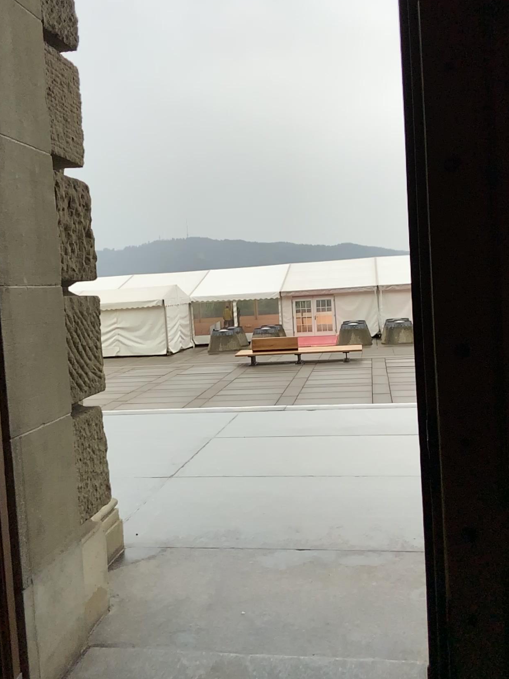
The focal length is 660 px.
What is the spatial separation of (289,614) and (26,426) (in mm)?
1412

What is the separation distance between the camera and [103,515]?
3178 millimetres

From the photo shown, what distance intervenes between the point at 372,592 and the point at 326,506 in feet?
3.63

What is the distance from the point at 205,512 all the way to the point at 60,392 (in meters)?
1.91

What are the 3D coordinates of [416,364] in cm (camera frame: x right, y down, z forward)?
(48, 7, 197)

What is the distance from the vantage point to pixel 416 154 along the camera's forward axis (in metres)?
1.89

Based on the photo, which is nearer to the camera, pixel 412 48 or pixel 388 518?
pixel 412 48

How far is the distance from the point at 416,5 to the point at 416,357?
3.29 feet

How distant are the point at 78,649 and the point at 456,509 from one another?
1666 mm

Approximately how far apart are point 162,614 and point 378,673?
995mm

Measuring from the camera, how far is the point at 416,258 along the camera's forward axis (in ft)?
6.26

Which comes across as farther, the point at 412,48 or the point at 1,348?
the point at 1,348

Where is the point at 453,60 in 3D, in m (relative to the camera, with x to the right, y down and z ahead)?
(0.55, -0.76, 1.80)

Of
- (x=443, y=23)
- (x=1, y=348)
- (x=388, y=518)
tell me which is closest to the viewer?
(x=443, y=23)

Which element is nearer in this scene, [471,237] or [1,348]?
[471,237]

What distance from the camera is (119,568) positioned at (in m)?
3.42

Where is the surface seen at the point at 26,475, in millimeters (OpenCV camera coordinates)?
(-780, 465, 2252)

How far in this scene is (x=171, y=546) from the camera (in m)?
3.72

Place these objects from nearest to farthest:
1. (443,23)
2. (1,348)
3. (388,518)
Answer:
(443,23)
(1,348)
(388,518)

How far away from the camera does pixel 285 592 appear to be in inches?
121

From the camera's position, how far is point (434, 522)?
1943mm

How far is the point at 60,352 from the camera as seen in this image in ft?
8.45

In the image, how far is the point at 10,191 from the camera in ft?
7.24
